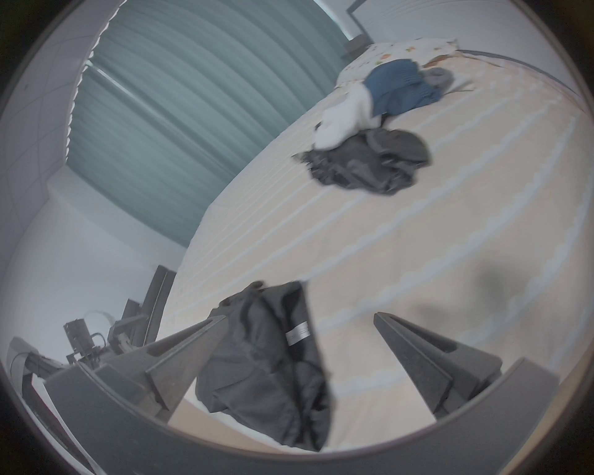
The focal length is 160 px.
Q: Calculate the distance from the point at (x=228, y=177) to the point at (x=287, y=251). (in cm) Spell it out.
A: one hundred sixty-four centimetres
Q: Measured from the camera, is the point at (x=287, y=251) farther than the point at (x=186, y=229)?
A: no
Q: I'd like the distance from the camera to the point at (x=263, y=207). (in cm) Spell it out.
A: forty-eight centimetres
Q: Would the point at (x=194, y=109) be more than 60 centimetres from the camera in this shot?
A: yes
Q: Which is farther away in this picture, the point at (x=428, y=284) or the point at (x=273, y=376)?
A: the point at (x=273, y=376)
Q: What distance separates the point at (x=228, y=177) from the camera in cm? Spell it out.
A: one hundred sixty centimetres
